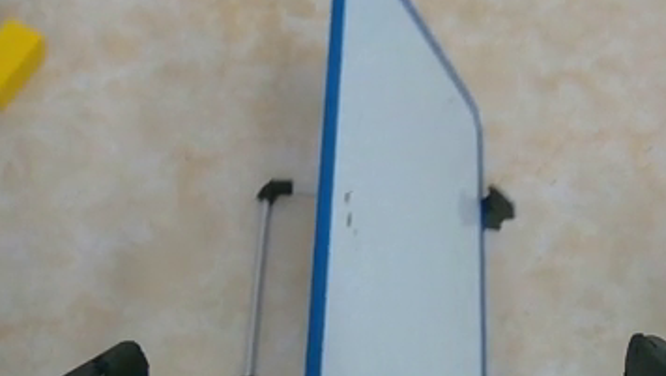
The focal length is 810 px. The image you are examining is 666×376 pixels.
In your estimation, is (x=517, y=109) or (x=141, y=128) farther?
(x=517, y=109)

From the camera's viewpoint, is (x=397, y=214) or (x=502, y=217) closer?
(x=397, y=214)

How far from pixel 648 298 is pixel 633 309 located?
0.056 ft

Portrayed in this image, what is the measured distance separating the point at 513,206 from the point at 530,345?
10.5 cm

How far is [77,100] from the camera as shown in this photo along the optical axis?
1.806 ft

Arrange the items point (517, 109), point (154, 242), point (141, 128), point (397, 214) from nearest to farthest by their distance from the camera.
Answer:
1. point (397, 214)
2. point (154, 242)
3. point (141, 128)
4. point (517, 109)

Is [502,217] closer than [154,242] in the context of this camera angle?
No

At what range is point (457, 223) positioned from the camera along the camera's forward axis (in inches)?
19.71

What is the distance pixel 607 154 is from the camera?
630 millimetres

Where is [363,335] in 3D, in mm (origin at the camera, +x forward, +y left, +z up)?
(354, -14, -66)

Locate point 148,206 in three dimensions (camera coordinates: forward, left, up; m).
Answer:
(0.527, 0.117, -0.013)

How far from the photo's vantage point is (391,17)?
0.459 m

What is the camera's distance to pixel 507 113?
0.626 m

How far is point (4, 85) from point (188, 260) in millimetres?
157

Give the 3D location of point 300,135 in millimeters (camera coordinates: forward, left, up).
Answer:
(576, 22, 36)

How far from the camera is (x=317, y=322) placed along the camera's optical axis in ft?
1.066

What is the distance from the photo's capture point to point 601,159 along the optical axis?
627 millimetres

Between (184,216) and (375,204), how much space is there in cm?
18.2

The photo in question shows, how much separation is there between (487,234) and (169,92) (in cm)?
24.3

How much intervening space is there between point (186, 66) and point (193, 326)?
0.189 m

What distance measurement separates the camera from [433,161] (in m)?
0.481

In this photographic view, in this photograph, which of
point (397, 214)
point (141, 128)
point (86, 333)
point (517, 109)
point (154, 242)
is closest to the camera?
point (397, 214)

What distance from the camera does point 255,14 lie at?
2.013 ft
